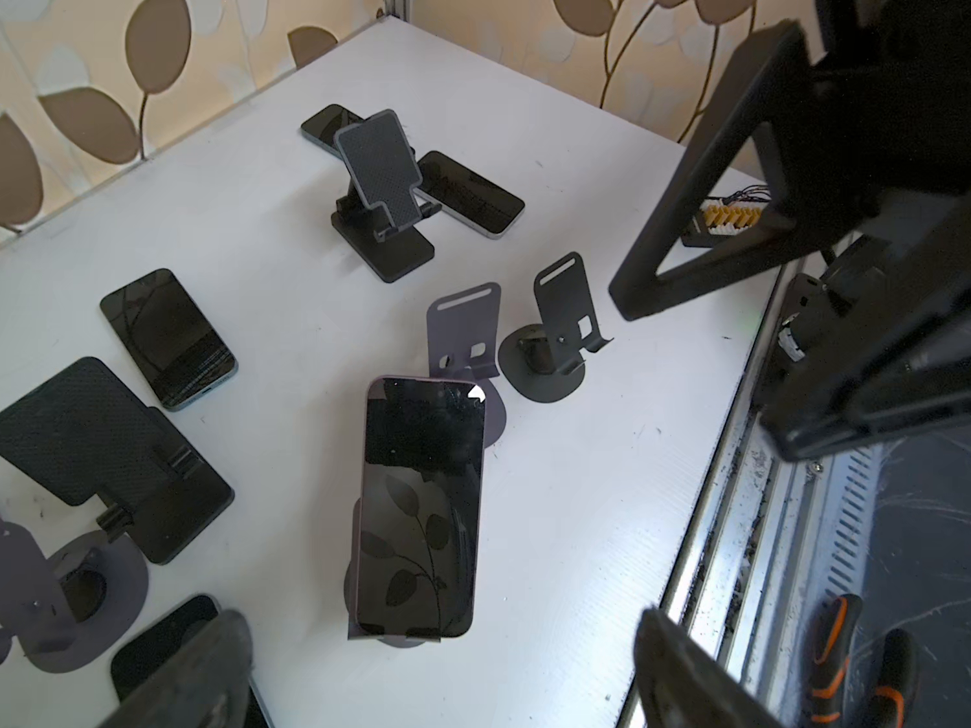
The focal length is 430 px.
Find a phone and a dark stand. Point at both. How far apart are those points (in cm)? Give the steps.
Phone: at (184, 360), depth: about 39.8 cm
Dark stand: at (564, 300), depth: about 35.9 cm
Offset in the image plane: about 34.1 cm
Depth offset = 39.8 - 35.9 = 3.9 cm
Total distance = sqrt(offset in the image plane^2 + depth offset^2) = sqrt(34.1^2 + 3.9^2) = 34.3 cm
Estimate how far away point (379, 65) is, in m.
0.66
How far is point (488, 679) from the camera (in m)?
0.30
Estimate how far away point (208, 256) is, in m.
0.47
